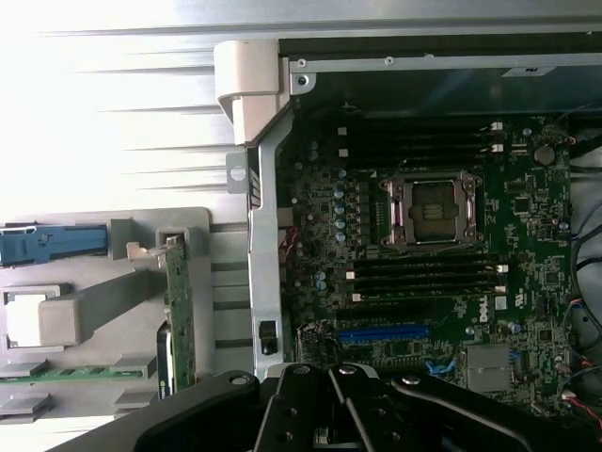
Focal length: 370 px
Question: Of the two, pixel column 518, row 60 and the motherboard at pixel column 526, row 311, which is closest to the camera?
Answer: That's pixel column 518, row 60.

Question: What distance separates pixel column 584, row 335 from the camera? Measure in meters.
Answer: Somewhere near 0.379m.

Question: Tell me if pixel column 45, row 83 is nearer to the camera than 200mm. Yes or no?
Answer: no

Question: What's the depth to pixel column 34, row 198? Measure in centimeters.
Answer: Estimated at 37.0cm.

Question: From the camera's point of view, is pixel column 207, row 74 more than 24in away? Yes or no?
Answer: no

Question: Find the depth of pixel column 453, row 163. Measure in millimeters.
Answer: 360mm from the camera.

